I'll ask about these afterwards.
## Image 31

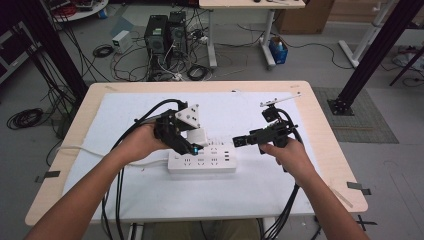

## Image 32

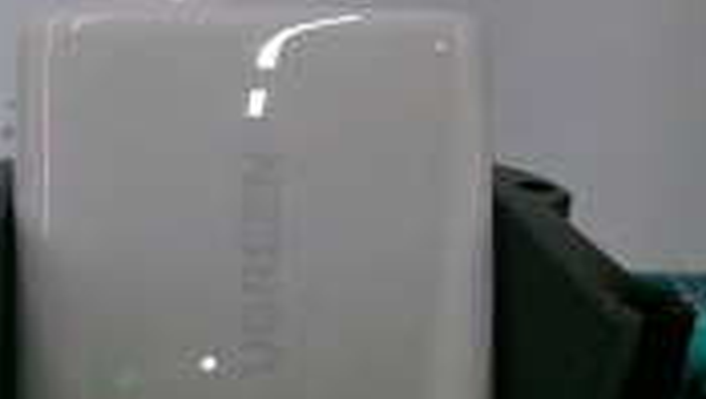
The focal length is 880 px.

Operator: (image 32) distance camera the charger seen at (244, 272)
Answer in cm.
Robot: Looks like 9.0cm.
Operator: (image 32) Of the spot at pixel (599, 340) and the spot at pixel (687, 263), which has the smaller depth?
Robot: Going with the spot at pixel (599, 340).
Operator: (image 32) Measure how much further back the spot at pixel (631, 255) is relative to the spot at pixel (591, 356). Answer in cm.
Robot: The spot at pixel (631, 255) sits 19.5cm further back.
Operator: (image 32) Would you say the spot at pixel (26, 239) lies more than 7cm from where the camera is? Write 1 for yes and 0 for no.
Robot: 1
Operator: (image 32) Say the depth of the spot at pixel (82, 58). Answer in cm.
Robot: Close to 8.9cm.
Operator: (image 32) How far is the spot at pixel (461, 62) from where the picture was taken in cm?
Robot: Somewhere near 9.8cm.
